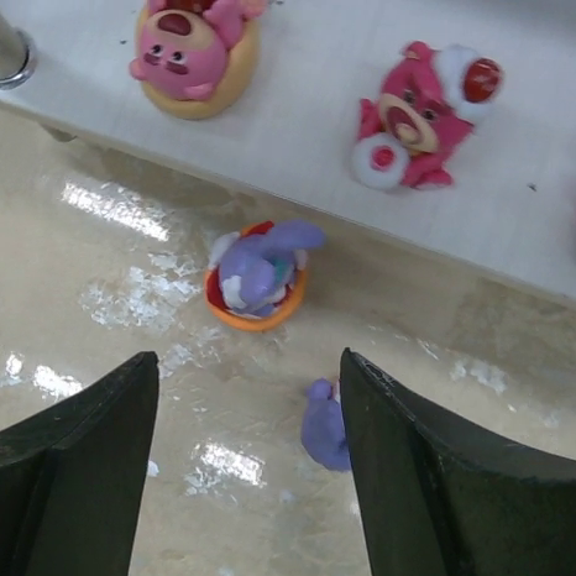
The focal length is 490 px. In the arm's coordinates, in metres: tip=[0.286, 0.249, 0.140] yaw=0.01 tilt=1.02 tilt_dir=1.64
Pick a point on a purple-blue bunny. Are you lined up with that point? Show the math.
Purple-blue bunny: pixel (323, 435)
Spot straight below the gripper: (270, 368)
Error right in the image ≈ 0.026 m
Error up in the image ≈ -0.030 m
Image right, in the arm's axes = (cos(yaw), sin(yaw)) = (cos(0.01), sin(0.01)) = (1.000, 0.010)
Image up, in the arm's axes = (-sin(yaw), cos(yaw)) = (-0.010, 1.000)
Move = error right · image right + error up · image up = 0.026 · (1.000, 0.010) + (-0.030) · (-0.010, 1.000) = (0.026, -0.030) m
Goal = tip + move = (0.286, 0.249) + (0.026, -0.030) = (0.312, 0.219) m
Length of the move = √(0.026² + (-0.030)²) = 0.040 m
Lined up (within 0.02 m)? 0.040 ≥ 0.02, so no
